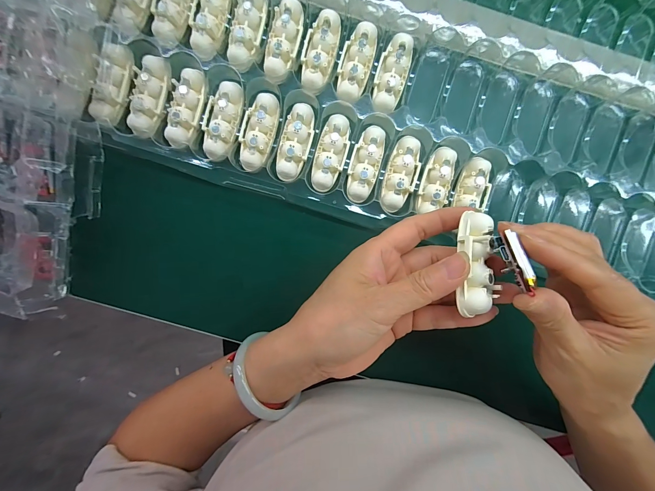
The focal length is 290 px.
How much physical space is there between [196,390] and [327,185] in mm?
192

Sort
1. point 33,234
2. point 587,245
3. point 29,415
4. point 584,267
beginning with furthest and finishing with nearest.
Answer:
point 29,415, point 33,234, point 587,245, point 584,267

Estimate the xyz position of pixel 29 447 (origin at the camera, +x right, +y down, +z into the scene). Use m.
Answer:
(-1.146, 0.776, 1.150)

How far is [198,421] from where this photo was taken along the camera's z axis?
226mm

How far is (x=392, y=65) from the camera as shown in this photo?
237 mm

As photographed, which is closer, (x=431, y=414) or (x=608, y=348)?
(x=608, y=348)

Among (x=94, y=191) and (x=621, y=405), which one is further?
(x=94, y=191)

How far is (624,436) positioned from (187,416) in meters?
0.297

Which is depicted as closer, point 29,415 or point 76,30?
point 76,30

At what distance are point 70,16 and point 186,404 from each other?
0.297 meters

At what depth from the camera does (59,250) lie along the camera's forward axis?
0.214 metres

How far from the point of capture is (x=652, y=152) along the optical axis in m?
0.248

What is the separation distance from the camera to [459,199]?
24.9cm

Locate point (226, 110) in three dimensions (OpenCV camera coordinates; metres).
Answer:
(-0.081, -0.108, 0.236)

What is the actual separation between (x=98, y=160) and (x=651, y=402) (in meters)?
0.729

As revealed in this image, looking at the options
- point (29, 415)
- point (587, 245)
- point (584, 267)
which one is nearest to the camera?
point (584, 267)

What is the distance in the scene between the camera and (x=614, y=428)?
0.599 ft

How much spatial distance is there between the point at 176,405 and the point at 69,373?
48.92 inches

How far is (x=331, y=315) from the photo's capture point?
6.70 inches

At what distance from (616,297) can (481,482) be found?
0.126 meters

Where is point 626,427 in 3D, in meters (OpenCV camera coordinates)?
(0.184, 0.112, 0.181)

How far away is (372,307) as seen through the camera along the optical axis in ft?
0.544

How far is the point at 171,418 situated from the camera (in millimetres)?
231
